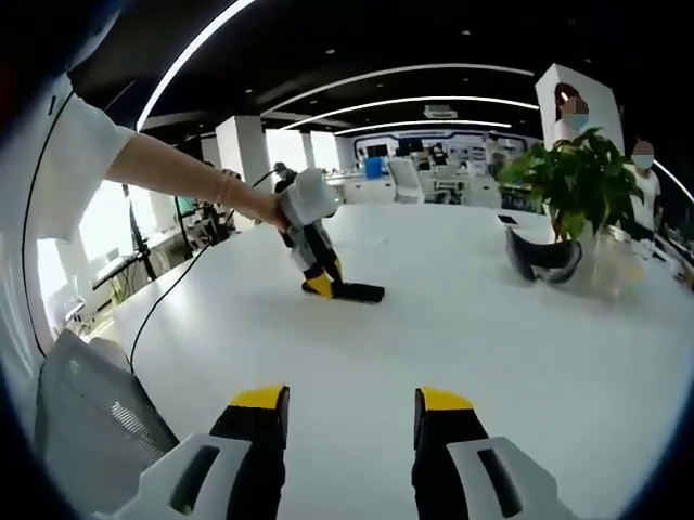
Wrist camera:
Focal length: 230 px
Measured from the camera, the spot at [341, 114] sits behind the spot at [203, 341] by 426.3 centimeters.
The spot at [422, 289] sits 37.2 centimeters from the camera.
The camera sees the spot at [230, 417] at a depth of 6.9 centimeters.
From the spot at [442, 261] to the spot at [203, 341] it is 48.3 centimeters.
